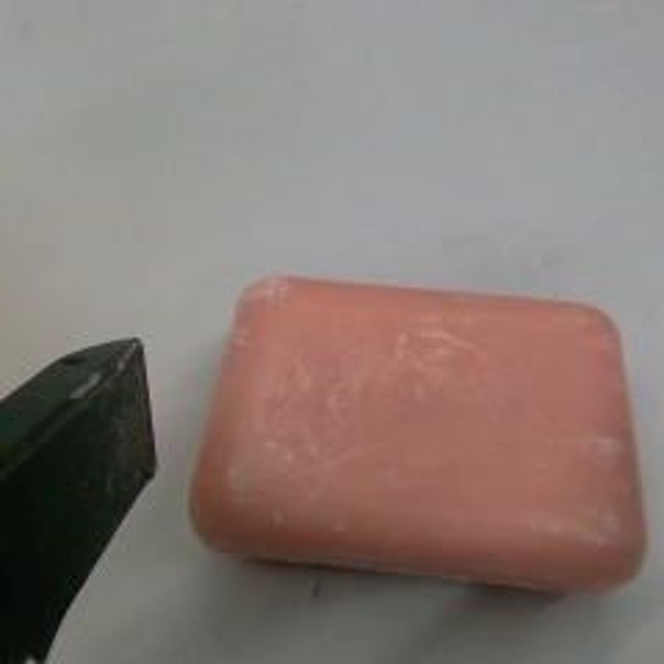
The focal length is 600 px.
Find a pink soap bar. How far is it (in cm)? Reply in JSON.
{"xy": [416, 449], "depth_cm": 9.9}
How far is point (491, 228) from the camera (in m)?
0.165
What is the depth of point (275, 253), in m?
0.159
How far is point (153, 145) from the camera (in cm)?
18.1
